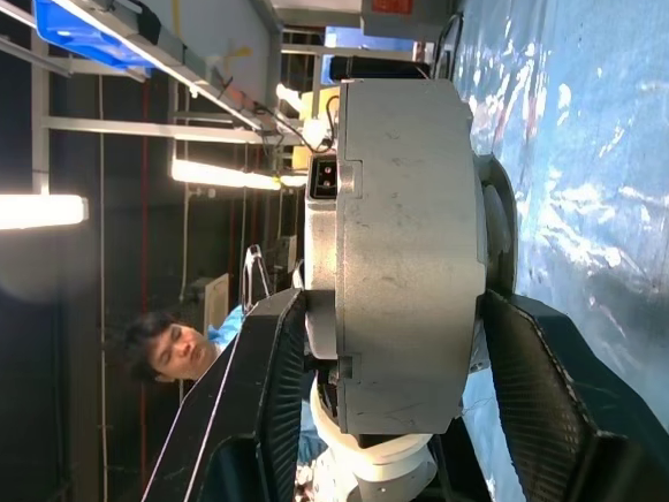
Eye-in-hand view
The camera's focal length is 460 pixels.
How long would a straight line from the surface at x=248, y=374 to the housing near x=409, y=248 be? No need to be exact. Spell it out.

four centimetres

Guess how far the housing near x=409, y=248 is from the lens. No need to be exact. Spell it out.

nine centimetres

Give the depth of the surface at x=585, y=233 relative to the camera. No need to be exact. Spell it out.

twenty-one centimetres

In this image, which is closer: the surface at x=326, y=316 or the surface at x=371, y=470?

the surface at x=326, y=316

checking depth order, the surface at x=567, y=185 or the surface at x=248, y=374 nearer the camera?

the surface at x=248, y=374

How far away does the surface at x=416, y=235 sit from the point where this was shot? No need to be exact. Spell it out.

nine centimetres

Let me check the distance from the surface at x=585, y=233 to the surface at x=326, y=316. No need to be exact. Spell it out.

sixteen centimetres

